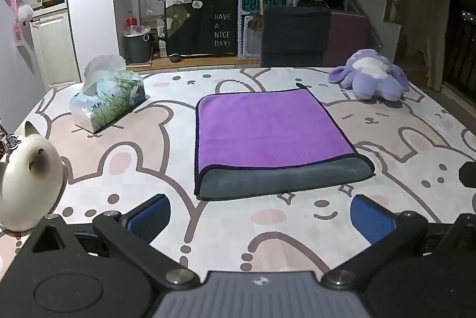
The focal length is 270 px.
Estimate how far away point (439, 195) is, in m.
0.42
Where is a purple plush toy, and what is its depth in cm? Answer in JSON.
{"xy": [370, 78], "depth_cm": 67.9}
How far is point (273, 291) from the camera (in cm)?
5.6
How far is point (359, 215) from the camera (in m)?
0.12
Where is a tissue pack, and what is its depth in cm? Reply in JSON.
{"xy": [109, 96], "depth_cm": 53.1}
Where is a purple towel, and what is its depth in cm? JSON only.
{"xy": [268, 130], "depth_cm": 55.4}
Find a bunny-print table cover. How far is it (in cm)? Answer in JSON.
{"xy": [297, 232], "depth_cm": 36.1}
